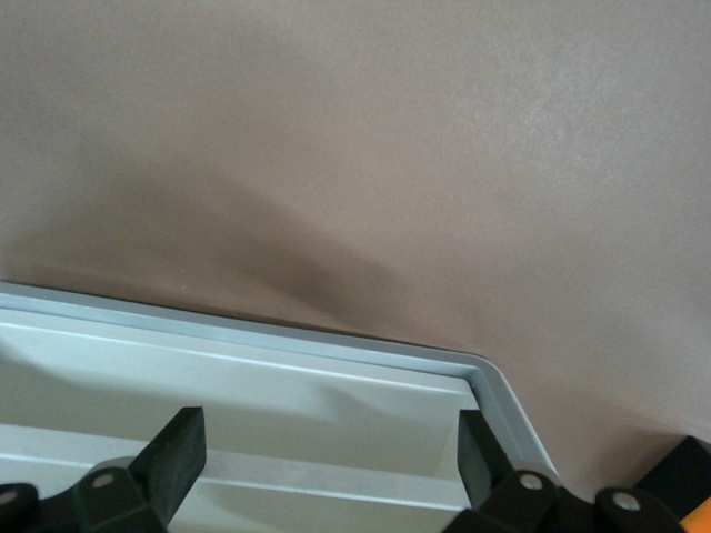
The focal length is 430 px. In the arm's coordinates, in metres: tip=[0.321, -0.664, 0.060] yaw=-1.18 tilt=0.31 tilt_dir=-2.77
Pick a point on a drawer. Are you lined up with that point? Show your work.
Drawer: pixel (278, 371)
Where the gripper would land: (331, 434)
Offset right in the picture ≈ -0.028 m
Offset up in the picture ≈ -0.002 m
Picture right, in the arm's axes = (cos(yaw), sin(yaw)) = (cos(-1.18), sin(-1.18)) = (0.381, -0.925)
Picture up, in the arm's axes = (-sin(yaw), cos(yaw)) = (0.925, 0.381)
Move = offset right × picture right + offset up × picture up = -0.028 × (0.381, -0.925) + (-0.002) × (0.925, 0.381) = (-0.013, 0.025) m
New position = tip + move = (0.321, -0.664) + (-0.013, 0.025) = (0.308, -0.639) m
Distance to move = √((-0.013)² + 0.025²) = 0.028 m
Lined up (within 0.02 m)? 0.028 ≥ 0.02, so no
